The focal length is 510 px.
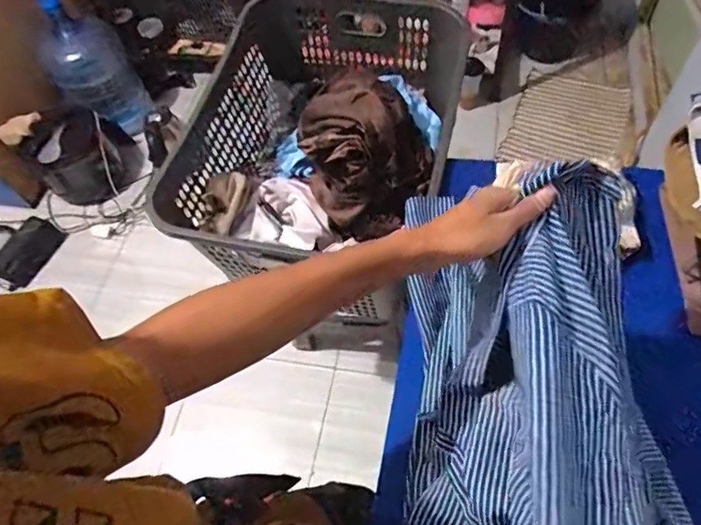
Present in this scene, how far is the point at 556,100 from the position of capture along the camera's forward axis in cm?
189.8

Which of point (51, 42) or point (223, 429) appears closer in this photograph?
point (223, 429)

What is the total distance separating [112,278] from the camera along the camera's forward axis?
179.8 centimetres

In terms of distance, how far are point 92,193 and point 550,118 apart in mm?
1727

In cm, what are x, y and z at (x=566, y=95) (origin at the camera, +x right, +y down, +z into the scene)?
(81.5, -62.8, 188.9)

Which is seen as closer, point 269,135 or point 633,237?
point 633,237

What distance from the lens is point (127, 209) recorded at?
1836 millimetres

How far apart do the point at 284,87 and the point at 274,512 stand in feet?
2.766

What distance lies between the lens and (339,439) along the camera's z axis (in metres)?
1.458

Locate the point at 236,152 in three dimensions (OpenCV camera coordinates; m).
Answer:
(-0.223, -0.216, 1.027)

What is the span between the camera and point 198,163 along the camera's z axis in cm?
94.0

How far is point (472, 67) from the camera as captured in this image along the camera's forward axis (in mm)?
1842

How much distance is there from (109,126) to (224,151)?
1051 millimetres

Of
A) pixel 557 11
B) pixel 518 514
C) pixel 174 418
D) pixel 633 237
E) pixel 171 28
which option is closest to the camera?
pixel 518 514

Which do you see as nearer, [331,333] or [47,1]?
[331,333]

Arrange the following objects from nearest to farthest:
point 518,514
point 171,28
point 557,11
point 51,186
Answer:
1. point 518,514
2. point 557,11
3. point 51,186
4. point 171,28

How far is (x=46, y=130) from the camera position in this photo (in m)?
1.680

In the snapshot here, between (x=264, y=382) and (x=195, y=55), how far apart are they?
1409 millimetres

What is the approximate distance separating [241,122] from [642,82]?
5.150 feet

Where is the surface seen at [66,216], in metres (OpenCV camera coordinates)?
(-1.003, -0.162, 1.885)

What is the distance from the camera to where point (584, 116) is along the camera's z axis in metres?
1.880

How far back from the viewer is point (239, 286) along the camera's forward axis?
16.16 inches

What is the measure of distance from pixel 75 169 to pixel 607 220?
5.978 feet
